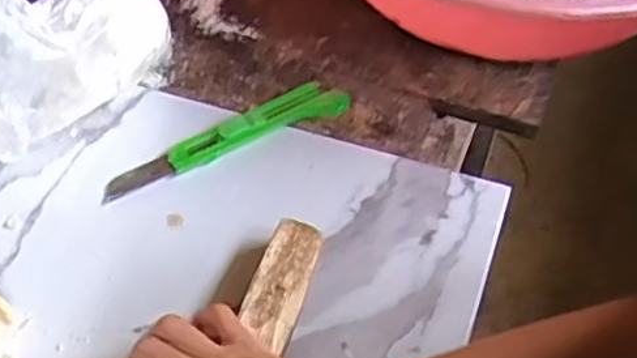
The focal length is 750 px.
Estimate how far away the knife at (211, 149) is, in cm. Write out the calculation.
Edges: (107, 185), (349, 94)
True size across the line of sight: about 19.2 cm
Size in pixels = sqrt((349 - 107)^2 + (185 - 94)^2) = 259 px
Distance = focal length * true size / size in pixels = 750 * 19.2 / 259 = 55.6 cm
